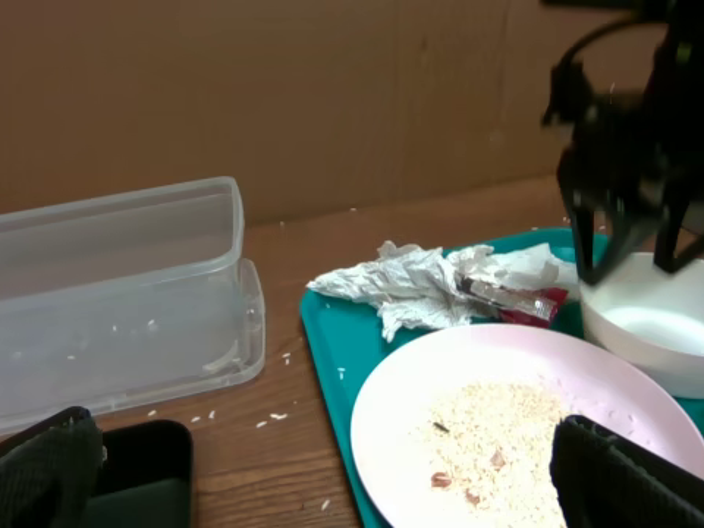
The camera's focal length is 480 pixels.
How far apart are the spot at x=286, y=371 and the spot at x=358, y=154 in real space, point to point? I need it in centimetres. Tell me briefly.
Just about 32.4 centimetres.
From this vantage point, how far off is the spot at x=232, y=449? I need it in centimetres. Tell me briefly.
30.3 centimetres from the camera.
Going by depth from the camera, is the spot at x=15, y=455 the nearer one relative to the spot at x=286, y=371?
yes
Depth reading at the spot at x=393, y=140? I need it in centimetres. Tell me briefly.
The depth is 59.7 centimetres.
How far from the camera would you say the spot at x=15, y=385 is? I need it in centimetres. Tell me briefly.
It's roughly 32.6 centimetres from the lens.
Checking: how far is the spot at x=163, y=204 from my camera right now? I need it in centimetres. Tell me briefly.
Approximately 43.3 centimetres.
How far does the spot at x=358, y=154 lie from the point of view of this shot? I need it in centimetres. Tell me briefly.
59.5 centimetres from the camera.
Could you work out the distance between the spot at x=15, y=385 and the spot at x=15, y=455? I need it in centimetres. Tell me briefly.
Around 32.6 centimetres.
